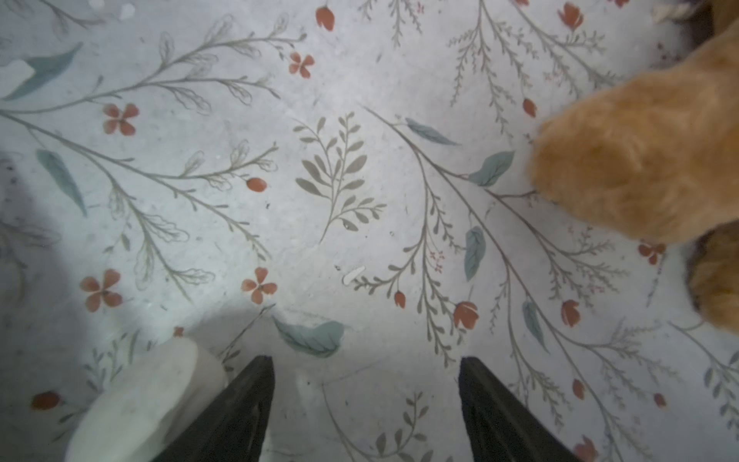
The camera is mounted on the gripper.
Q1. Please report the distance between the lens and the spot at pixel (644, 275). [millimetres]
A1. around 134 mm

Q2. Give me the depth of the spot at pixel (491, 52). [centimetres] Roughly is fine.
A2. around 14 cm

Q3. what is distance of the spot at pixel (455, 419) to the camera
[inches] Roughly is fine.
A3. around 4 in

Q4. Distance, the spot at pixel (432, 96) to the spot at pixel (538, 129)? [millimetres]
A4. around 59 mm

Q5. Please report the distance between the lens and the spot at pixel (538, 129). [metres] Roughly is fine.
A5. around 0.14 m

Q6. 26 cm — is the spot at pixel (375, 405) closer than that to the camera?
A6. yes

